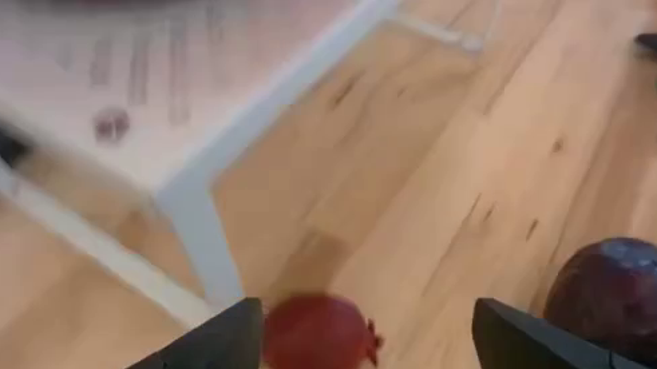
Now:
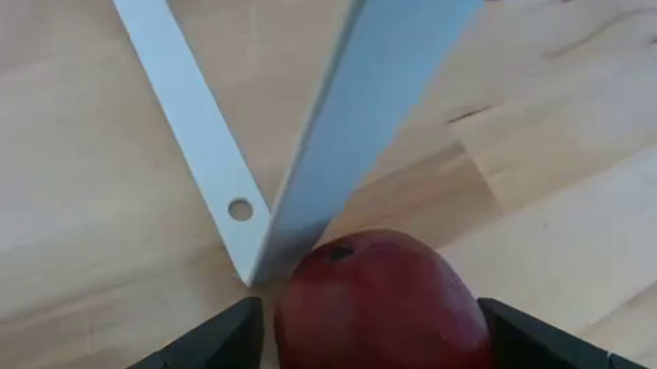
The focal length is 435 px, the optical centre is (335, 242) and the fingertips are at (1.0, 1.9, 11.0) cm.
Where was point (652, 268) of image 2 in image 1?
[451, 226]
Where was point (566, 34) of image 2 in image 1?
[346, 124]
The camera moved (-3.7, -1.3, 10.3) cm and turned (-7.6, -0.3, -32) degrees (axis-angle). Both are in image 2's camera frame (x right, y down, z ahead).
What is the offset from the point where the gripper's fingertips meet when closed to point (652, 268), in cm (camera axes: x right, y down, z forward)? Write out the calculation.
Same point in image 1: (451, 226)
Lens distortion: small
Corrected for the turn = (451, 226) rotated by (7.6, 0.3, 32) degrees = (460, 236)
Parallax in x = 460 − 652 = -192 px
Pixels from centre = 460 − 335 = 125 px
Depth = (focal length × move right − pixels from centre × move ahead) / parallax = (435 × (-3.7) − 125 × 10.3) / (-192) = (-1609.5 − 1287.5) / (-192) = -2897 / (-192) = 15.1 cm
Right of the camera = (x − centre x) × depth / focal length = (652 − 335) × 15.1 / 435 = 11.0 cm
Down from the camera = (y − centre y) × depth / focal length = (268 − 242) × 15.1 / 435 = 0.9 cm
Offset = (right, down, depth) − fingertips = (11.0, 0.9, 15.1) − (1.0, 1.9, 11.0) = (10.0, -1.0, 4.1) cm
Is that point where the fingertips would close? no
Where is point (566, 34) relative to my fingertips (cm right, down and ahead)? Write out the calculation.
Same point in image 1: (346, 124)
Lens distortion: small
Corrected for the turn = (346, 124) rotated by (7.6, 0.3, 32) degrees = (428, 88)
Parallax in x = 428 − 566 = -138 px
Pixels from centre = 428 − 335 = 93 px
Depth = (focal length × move right − pixels from centre × move ahead) / parallax = (435 × (-3.7) − 93 × 10.3) / (-138) = (-1609.5 − 957.9) / (-138) = -2567.4 / (-138) = 18.6 cm
Right of the camera ≈ 10.0 cm
Down from the camera ≈ -9.0 cm
Offset = (right, down, depth) − fingertips = (10.0, -9.0, 18.6) − (1.0, 1.9, 11.0) = (9.0, -10.9, 7.6) cm
Is that point where the fingertips would close? no
